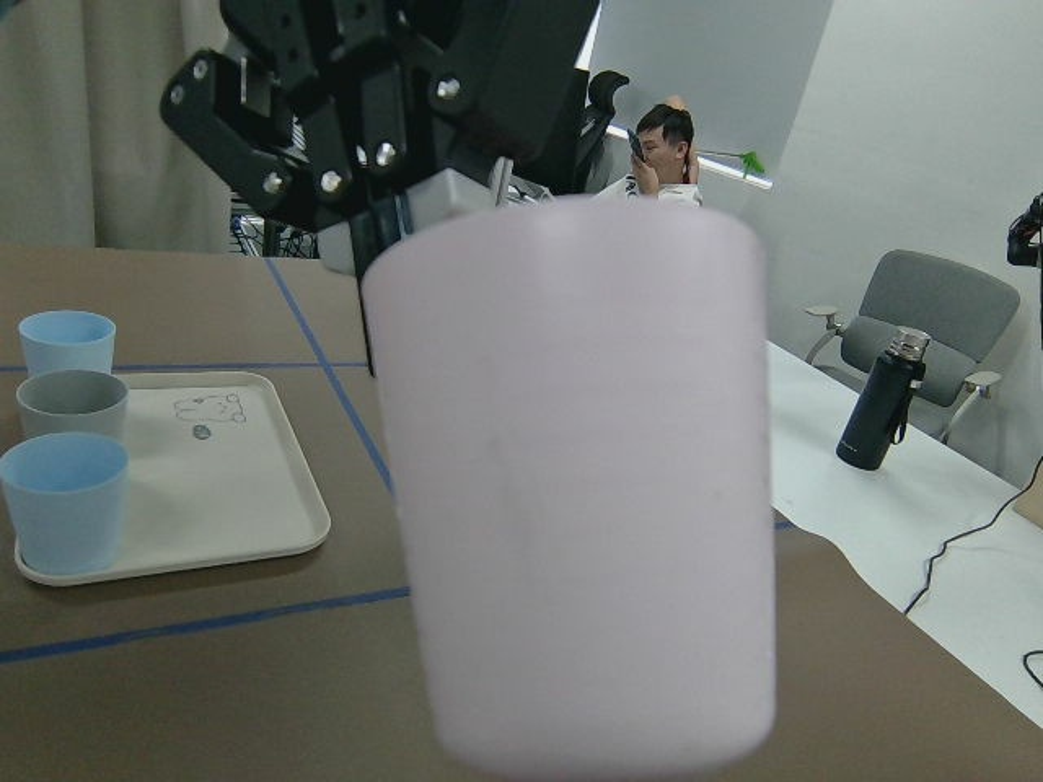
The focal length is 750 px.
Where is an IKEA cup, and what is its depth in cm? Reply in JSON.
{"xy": [571, 362], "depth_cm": 13.3}
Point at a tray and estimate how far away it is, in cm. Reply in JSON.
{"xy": [222, 492], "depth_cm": 65.1}
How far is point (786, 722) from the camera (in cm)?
54.5
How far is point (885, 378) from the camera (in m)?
1.146
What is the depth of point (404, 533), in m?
0.158
